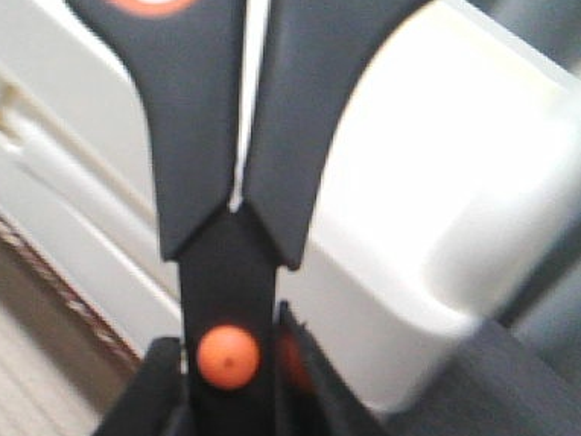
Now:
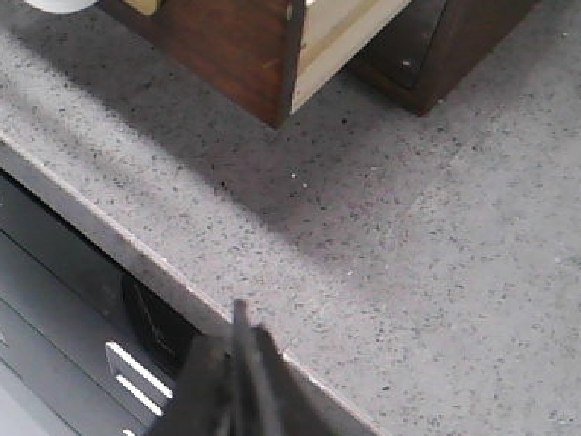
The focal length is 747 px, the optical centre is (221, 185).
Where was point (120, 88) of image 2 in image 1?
out of view
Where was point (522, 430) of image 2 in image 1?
out of view
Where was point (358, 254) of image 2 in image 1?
out of view
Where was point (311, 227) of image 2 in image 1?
out of view
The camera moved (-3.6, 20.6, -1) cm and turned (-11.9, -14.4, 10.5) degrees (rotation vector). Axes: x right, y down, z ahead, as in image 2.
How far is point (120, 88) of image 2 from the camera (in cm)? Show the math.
Match in image 1: out of view, so can't triangulate
Depth ~ 44.5 cm
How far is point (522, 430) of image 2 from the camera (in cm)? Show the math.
Match in image 1: out of view, so can't triangulate
Depth ~ 34.1 cm
